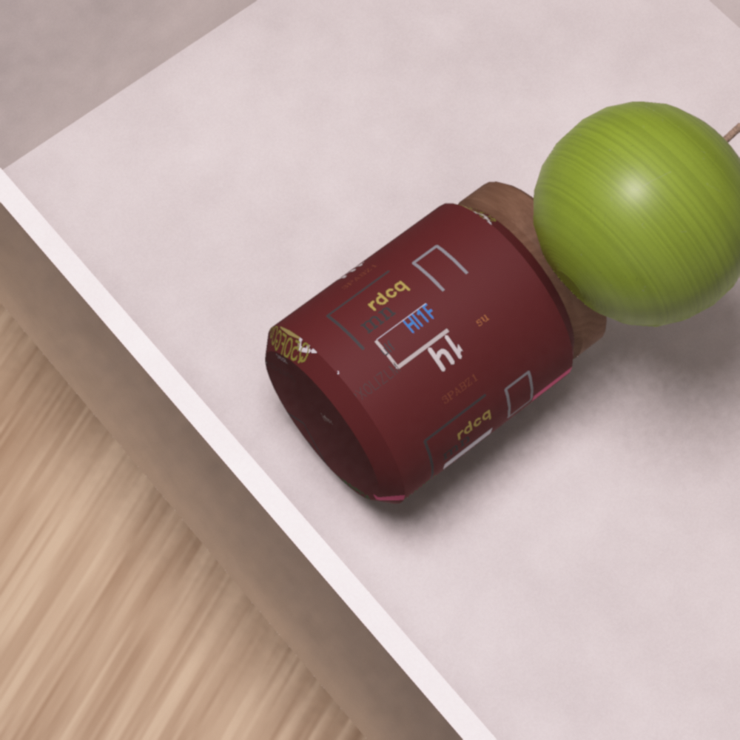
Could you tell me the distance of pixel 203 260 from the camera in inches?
29.92

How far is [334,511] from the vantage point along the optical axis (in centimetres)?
71.5

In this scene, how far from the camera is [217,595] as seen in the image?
0.706m

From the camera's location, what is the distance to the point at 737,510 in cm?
71.4

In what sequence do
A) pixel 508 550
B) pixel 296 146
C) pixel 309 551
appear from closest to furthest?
pixel 309 551 < pixel 508 550 < pixel 296 146

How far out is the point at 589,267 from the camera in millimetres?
633

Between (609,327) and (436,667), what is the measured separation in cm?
14.4

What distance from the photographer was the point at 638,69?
31.30 inches

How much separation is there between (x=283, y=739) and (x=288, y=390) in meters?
0.117

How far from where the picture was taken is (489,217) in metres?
0.688

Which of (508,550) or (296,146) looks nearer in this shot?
(508,550)

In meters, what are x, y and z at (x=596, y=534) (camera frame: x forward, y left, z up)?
(0.711, -0.079, -0.057)

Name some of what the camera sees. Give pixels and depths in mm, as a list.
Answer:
- jar [428,344]: 664 mm

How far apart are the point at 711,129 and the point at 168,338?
0.717 ft

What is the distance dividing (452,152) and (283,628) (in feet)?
0.667

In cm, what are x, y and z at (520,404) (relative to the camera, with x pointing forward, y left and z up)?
(69.2, -5.1, -1.2)

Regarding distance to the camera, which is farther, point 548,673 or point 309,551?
point 548,673

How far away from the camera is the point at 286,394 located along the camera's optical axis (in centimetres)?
70.2
